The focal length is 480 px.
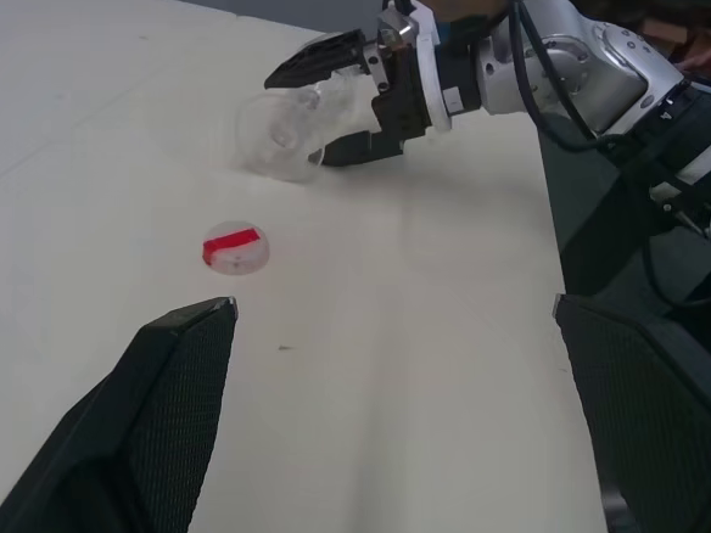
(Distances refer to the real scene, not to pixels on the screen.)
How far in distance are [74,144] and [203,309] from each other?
1.101ft

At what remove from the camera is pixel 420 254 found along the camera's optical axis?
327mm

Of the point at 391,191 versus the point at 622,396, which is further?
the point at 391,191

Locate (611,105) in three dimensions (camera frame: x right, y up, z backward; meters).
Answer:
(0.163, 0.103, -0.298)

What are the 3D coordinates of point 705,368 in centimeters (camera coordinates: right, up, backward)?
(4.9, -1.4, -6.6)

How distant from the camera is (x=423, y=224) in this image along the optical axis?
1.152ft

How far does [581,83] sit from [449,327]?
0.173 m

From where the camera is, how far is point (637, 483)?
0.073m

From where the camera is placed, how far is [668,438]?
0.218 ft

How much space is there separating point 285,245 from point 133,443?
25.4 centimetres

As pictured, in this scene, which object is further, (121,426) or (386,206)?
(386,206)

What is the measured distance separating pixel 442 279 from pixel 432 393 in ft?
0.291

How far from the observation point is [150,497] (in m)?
0.064

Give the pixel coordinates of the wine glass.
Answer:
(287, 130)

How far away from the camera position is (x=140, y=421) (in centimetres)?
6.2

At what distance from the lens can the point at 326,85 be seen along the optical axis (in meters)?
0.344

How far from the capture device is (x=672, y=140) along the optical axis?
287mm
